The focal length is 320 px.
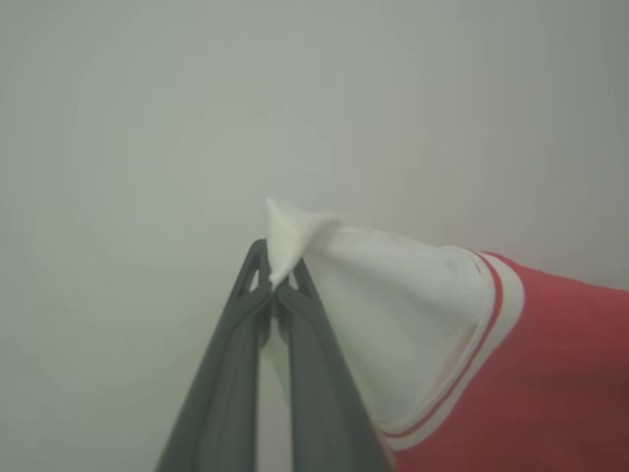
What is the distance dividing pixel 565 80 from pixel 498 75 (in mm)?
61

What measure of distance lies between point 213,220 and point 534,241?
11.22 inches

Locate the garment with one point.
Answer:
[558,367]

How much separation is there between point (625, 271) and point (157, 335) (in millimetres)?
450

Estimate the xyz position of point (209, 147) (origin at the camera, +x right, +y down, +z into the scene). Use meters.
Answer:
(-0.082, -0.068, 0.240)

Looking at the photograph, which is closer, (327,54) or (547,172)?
(327,54)

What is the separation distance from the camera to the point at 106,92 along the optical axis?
0.219 metres

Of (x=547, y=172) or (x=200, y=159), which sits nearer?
(x=200, y=159)

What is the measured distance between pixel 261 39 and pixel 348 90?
0.244 ft

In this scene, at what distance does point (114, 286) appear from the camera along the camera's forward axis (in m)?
0.258

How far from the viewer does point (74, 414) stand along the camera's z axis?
0.286 m

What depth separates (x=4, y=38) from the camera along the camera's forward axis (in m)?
0.199

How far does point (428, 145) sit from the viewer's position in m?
0.264

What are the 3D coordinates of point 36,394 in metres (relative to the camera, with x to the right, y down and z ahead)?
(-0.261, 0.151, 0.275)

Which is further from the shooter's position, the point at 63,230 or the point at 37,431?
the point at 37,431

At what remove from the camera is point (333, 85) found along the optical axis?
24.2 centimetres

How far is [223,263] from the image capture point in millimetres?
266

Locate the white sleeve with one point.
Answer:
[394,315]

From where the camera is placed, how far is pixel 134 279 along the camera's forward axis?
0.259 m
